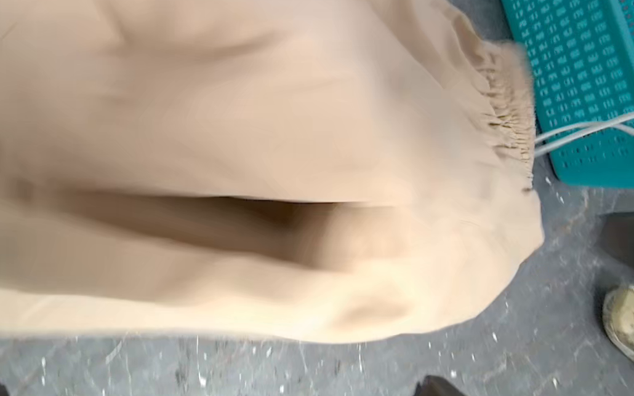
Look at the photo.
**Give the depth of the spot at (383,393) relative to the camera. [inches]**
~13.9 in

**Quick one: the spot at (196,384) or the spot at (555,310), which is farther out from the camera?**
the spot at (555,310)

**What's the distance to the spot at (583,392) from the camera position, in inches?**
~19.0 in

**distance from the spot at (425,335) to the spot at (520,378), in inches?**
~4.4 in

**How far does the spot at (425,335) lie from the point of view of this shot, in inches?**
~15.3 in

